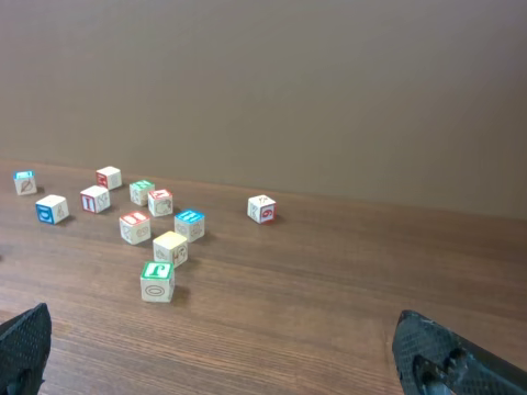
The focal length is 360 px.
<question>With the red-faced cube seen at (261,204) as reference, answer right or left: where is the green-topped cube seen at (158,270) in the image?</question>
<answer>left</answer>
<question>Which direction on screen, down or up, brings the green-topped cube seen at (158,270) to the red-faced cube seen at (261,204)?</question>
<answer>up</answer>
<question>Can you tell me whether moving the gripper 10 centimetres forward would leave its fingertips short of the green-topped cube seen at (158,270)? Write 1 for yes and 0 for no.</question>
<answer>1</answer>
